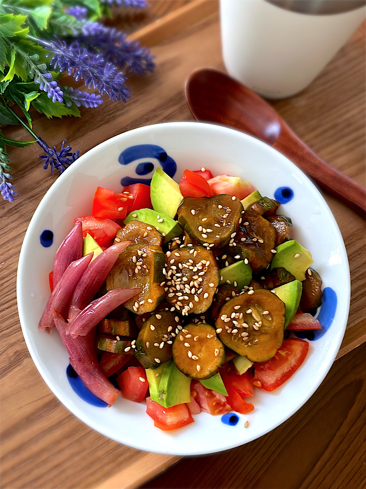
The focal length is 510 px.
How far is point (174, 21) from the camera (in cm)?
39.5
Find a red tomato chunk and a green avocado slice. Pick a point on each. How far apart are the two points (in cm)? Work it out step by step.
Red tomato chunk: pixel (281, 364), depth: about 30.1 cm
Green avocado slice: pixel (156, 222), depth: about 31.4 cm
Gap in the image plane: about 11.3 cm
Depth gap = 31.4 - 30.1 = 1.3 cm
Distance = sqrt(gap in the image plane^2 + depth gap^2) = sqrt(11.3^2 + 1.3^2) = 11.4 cm
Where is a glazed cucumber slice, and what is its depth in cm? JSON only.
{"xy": [252, 324], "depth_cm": 29.1}
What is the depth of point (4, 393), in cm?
32.2
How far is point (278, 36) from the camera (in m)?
0.34
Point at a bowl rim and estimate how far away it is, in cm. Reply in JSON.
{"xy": [21, 300], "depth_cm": 29.1}
